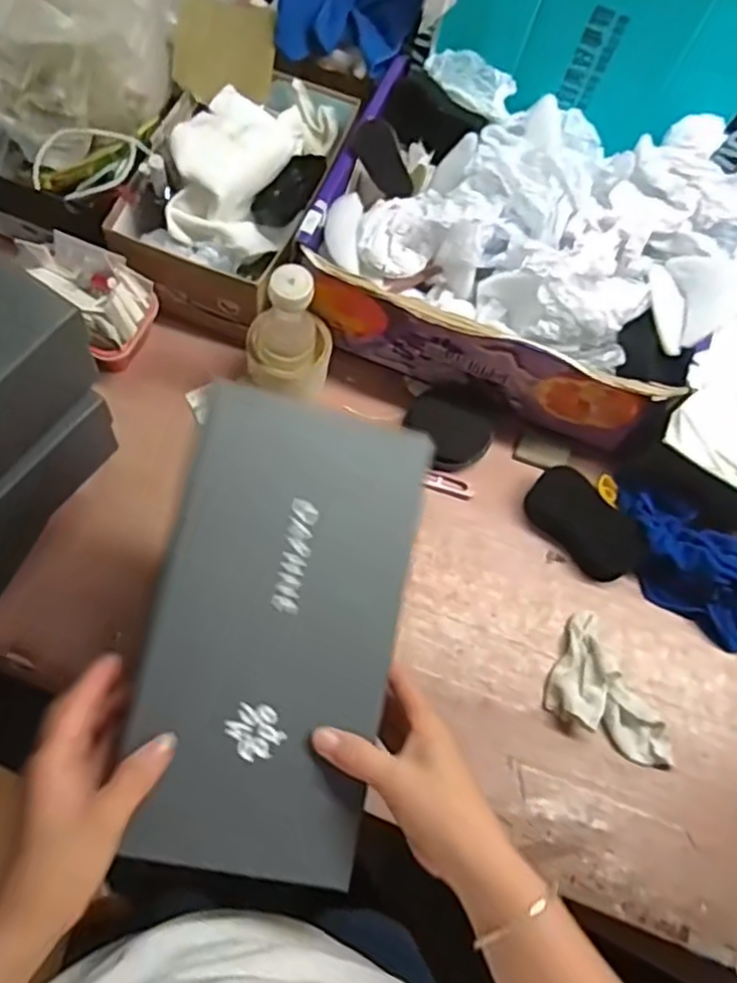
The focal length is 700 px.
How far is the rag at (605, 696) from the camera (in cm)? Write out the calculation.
Edge pixels: (570, 615), (670, 769)
Real size ~ 17.4 cm
Apparent size = sqrt((670 - 570)**2 + (769 - 615)**2) = 184 px
Distance = focal length * real size / apparent size = 700 * 17.4 / 184 = 66.2 cm
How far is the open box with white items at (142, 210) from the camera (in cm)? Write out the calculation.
Edge pixels: (294, 79), (166, 317)
Real size ~ 30.5 cm
Apparent size = sqrt((294 - 166)**2 + (317 - 79)**2) = 270 px
Distance = focal length * real size / apparent size = 700 * 30.5 / 270 = 79.1 cm
